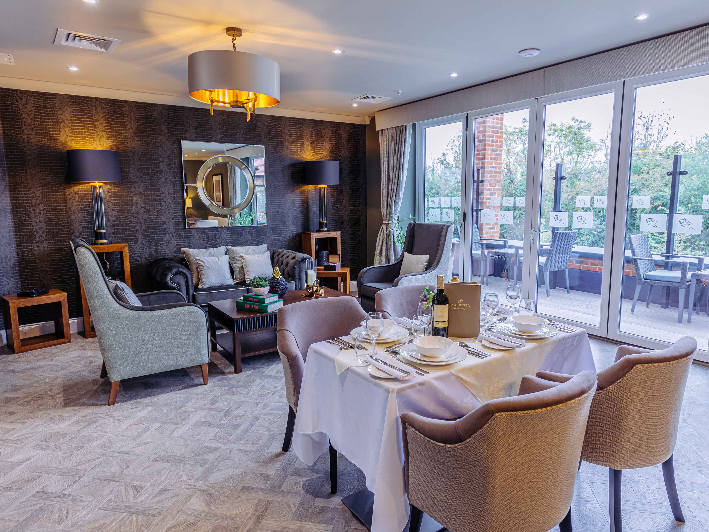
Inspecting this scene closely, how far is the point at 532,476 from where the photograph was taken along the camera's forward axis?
1.31 meters

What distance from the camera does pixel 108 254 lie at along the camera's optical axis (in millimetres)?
5106

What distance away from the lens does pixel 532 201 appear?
4.76 metres

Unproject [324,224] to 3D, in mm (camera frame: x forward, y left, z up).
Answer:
(6391, 423, 585)

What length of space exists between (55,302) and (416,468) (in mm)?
4438

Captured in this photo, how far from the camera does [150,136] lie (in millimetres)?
5262

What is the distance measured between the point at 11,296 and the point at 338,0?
4.19 m

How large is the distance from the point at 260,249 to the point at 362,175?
2189 mm

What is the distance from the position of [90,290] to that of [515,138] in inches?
170

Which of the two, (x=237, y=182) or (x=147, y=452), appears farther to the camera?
(x=237, y=182)

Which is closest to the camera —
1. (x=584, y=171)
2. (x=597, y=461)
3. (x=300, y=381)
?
(x=597, y=461)

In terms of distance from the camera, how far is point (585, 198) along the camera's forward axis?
4355mm

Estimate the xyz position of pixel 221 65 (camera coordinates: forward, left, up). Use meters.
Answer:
(3.00, 0.89, 1.34)

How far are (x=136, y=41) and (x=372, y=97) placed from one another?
2.84 metres

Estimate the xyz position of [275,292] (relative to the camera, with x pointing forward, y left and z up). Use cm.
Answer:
(409, 72, -24)

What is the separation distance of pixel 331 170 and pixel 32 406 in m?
4.24

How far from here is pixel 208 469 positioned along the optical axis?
7.87 feet

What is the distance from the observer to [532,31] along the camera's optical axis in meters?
3.45

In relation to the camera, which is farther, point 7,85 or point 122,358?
point 7,85

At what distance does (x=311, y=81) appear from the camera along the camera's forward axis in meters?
4.76

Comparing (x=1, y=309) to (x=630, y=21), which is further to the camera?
(x=1, y=309)

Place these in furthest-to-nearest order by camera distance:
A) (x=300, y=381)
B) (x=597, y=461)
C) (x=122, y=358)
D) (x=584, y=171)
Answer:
1. (x=584, y=171)
2. (x=122, y=358)
3. (x=300, y=381)
4. (x=597, y=461)

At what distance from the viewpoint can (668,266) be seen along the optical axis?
3.85 metres
